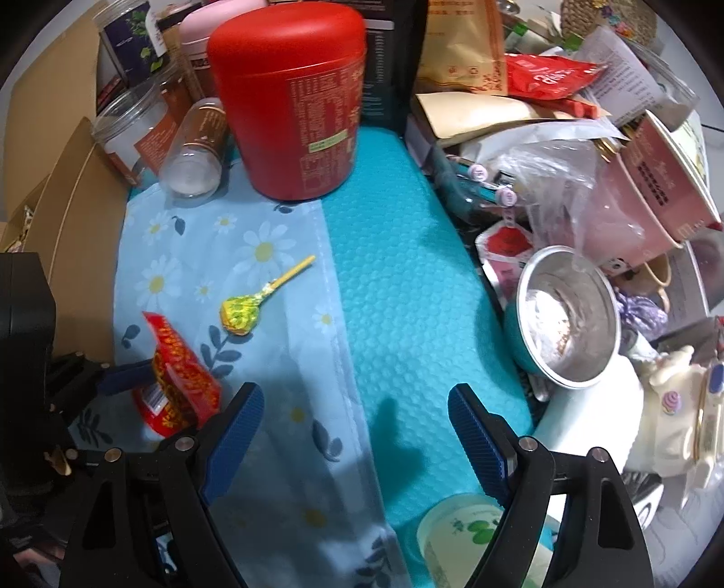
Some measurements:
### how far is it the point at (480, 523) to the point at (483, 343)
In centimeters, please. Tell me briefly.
The distance of the point at (480, 523) from the point at (483, 343) is about 12.4 cm.

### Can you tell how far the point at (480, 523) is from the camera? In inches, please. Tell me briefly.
The z-distance from the camera to the point at (480, 523) is 4.4 in.

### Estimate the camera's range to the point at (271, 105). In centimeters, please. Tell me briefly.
From the viewpoint of this photo, the point at (271, 105) is 12.3 cm away.

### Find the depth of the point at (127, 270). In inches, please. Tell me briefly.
The point at (127, 270) sits 7.9 in from the camera.

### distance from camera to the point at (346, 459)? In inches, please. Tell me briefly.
In camera coordinates, the point at (346, 459) has a depth of 6.3 in.

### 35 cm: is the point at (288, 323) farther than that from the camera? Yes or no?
no

